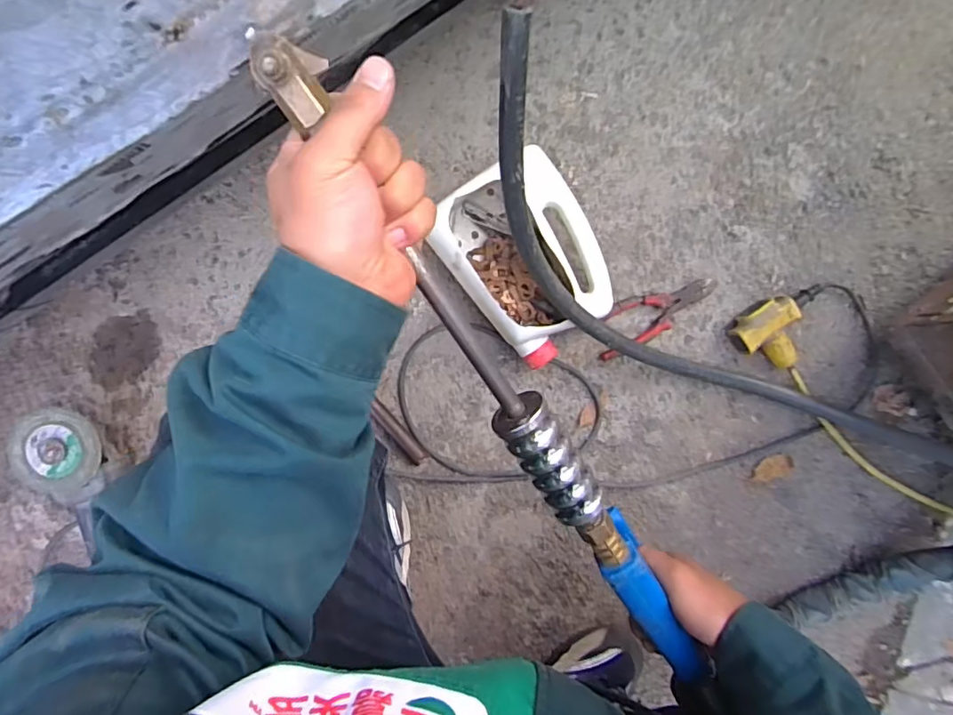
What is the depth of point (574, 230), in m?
0.644
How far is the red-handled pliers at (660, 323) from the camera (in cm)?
72.6
